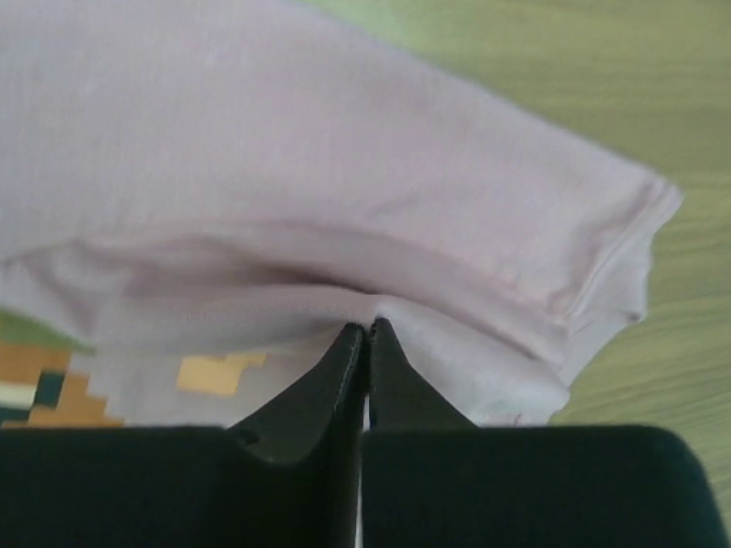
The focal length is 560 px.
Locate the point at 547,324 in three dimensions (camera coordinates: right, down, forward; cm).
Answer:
(7.8, 2.1, 23.8)

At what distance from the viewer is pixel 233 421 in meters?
0.213

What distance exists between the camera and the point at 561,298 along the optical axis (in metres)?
0.237

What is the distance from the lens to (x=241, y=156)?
18.3cm

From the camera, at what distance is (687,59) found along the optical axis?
9.29 inches

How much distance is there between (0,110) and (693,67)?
0.264 metres

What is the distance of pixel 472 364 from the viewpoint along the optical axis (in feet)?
0.695

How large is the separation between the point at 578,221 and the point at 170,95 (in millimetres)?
165

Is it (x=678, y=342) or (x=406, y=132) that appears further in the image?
(x=678, y=342)

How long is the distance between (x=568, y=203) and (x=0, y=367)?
21.3cm

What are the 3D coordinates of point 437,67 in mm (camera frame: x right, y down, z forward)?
(25, -73, 196)

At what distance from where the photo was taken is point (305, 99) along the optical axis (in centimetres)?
18.4

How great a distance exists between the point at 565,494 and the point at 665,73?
25.5 centimetres

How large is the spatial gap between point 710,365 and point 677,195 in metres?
0.126

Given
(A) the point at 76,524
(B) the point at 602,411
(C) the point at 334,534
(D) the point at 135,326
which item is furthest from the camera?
(B) the point at 602,411

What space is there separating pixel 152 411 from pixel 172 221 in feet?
0.228

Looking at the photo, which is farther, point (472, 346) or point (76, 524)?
point (472, 346)

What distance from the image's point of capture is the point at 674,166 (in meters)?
0.252

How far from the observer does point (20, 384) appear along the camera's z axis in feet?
0.599

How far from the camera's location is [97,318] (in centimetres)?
17.9

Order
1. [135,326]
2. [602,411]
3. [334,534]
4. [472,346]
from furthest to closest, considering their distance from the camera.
[602,411] → [472,346] → [135,326] → [334,534]

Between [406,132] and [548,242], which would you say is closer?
[406,132]

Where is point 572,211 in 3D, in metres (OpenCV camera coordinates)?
(0.087, -0.027, 0.232)
